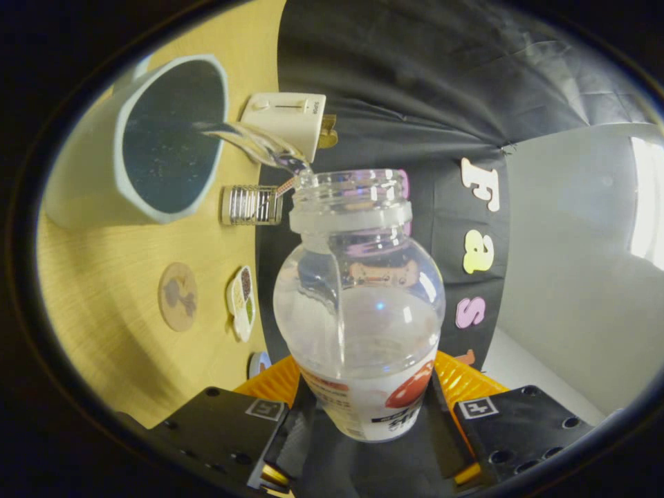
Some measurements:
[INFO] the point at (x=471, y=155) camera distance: 40 in
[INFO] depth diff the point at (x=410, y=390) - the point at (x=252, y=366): -12 in
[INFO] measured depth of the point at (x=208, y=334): 10 in
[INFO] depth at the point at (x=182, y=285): 8 in
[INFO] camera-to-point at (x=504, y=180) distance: 44 in
